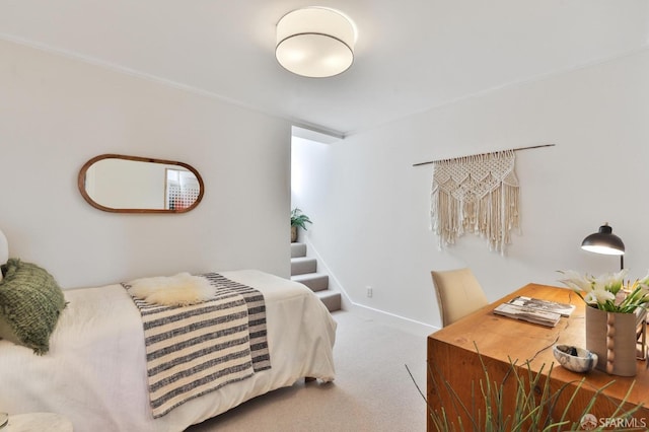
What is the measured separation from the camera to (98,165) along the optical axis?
2279 millimetres

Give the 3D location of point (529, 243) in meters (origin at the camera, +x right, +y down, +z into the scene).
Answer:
(1.65, 0.22, 2.48)

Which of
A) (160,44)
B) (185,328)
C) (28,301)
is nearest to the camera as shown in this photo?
(28,301)

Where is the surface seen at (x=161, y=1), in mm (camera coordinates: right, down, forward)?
(-854, -1125, 1614)

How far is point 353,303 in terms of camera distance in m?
3.89

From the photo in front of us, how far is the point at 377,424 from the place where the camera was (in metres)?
1.78

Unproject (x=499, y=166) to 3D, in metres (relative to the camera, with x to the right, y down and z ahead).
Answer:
(1.48, -0.42, 2.60)

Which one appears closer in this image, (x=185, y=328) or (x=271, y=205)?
(x=185, y=328)

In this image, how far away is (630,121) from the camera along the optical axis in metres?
2.06

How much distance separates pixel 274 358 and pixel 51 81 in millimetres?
2410

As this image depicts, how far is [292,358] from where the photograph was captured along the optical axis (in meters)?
2.08

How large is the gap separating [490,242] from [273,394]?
6.95 feet

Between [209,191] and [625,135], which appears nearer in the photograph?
[625,135]

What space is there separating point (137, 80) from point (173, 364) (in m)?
2.13

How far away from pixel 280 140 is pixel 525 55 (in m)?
2.25

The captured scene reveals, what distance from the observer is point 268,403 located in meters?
2.00

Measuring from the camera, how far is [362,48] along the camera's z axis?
2.03m

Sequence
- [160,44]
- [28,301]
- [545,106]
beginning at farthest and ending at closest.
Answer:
[545,106] → [160,44] → [28,301]

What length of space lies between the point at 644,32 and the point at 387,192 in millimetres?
2181

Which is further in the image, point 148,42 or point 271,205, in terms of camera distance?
point 271,205

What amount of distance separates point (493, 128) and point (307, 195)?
256 centimetres

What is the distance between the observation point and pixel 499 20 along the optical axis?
5.74 ft

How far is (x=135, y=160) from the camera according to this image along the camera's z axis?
7.98ft
